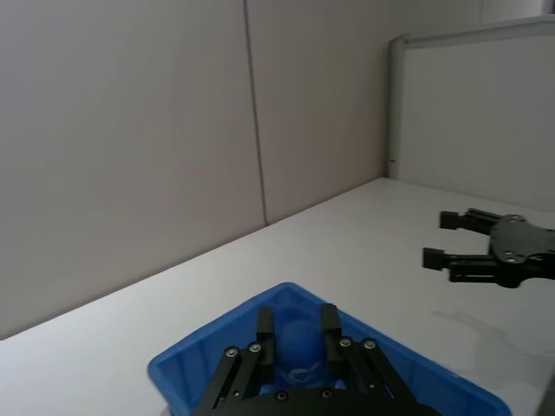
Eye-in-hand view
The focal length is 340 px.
- the spot at <254, 22> z-depth: 0.58 m
- the spot at <440, 168> z-depth: 0.84 m
- the spot at <137, 301> z-depth: 0.49 m
